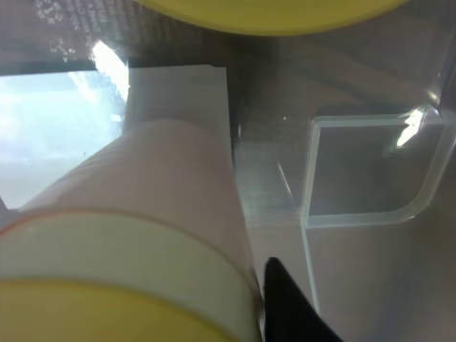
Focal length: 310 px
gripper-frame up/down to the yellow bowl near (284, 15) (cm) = 7.4 up
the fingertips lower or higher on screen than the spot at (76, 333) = higher
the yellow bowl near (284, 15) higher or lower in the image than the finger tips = higher
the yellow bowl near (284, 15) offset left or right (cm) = 0.9 right
